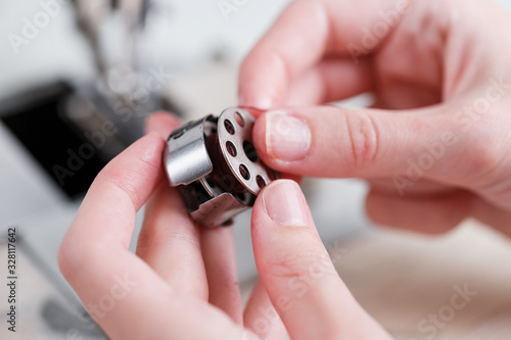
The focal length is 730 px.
The object referred to as the perforated metal disc is roughly 0.021 m long.
To fit around the metal bobbin case, the fingers should spread 0.025 m.
The depth of the perforated metal disc is 0.172 m.
